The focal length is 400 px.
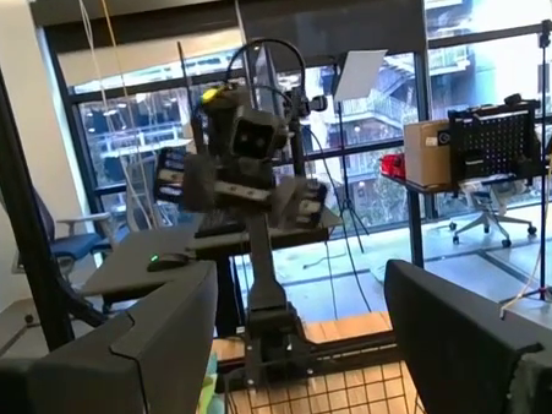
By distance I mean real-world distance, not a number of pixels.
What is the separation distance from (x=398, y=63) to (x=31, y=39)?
3.086 meters

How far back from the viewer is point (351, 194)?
370.6 centimetres

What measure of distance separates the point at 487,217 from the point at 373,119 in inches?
51.71

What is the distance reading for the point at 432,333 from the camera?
0.081 meters

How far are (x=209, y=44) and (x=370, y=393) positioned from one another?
3318 millimetres

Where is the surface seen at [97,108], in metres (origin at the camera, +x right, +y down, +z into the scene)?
(-1.592, -0.877, 3.484)

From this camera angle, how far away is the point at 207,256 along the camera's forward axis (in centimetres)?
112.7

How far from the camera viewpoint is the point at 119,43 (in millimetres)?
3360

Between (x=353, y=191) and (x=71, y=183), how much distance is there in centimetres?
252.3

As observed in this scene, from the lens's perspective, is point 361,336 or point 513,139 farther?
point 513,139

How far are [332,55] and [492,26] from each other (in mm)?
1449

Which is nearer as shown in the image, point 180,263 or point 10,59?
point 180,263

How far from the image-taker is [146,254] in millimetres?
1377

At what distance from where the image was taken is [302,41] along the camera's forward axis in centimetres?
340.4

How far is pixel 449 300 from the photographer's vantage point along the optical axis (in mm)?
78

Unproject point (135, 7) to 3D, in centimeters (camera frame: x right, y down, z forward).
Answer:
(-115.7, -163.2, 321.0)

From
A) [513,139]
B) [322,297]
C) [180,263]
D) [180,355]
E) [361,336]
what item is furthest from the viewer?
[322,297]

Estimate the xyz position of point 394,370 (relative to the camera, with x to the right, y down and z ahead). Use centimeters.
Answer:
(21.0, 29.0, 70.3)

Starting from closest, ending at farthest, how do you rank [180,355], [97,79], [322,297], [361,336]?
[180,355] < [361,336] < [322,297] < [97,79]

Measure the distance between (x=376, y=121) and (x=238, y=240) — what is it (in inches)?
110.89

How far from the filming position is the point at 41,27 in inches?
126.63

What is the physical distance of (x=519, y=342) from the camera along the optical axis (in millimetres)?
63

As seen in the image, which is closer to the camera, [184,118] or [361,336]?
[361,336]
